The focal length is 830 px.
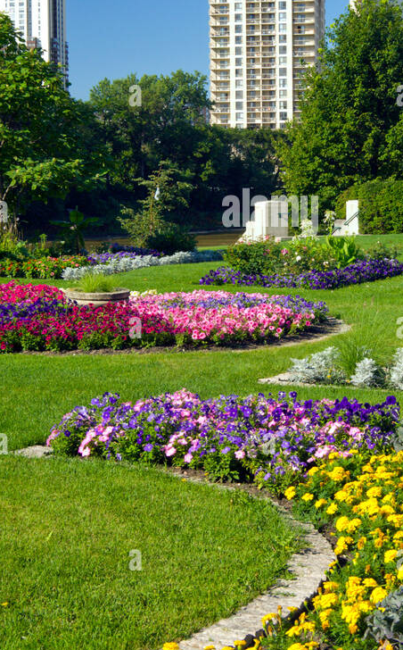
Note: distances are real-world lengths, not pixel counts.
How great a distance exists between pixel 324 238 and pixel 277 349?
6907mm

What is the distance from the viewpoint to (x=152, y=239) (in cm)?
2222

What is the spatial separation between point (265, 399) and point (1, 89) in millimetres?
16733

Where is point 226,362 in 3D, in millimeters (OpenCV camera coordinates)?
(283, 397, 9145)

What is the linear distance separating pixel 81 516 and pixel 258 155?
2610 inches

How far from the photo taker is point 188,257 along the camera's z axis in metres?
20.3

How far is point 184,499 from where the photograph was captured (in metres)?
5.29

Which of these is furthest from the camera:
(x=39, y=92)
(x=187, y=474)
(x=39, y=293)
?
(x=39, y=92)

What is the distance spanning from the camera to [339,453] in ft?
17.8

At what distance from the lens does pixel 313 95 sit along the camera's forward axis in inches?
1294

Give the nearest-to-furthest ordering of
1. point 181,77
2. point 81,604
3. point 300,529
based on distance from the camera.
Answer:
1. point 81,604
2. point 300,529
3. point 181,77

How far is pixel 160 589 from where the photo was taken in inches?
161

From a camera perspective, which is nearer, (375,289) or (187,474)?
(187,474)

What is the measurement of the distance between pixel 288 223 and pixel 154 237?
3.73 metres

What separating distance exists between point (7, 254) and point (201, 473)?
45.7 feet

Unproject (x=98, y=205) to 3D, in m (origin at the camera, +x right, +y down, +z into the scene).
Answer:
(-6.09, -7.10, 49.56)

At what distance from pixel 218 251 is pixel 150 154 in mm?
36763

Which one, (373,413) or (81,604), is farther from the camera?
(373,413)

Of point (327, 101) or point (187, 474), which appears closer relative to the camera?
point (187, 474)

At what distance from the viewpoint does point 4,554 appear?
14.8 ft

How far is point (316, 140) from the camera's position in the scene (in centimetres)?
3223

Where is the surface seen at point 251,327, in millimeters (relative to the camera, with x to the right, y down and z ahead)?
(634, 22, 10421)

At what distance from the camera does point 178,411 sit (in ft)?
20.7
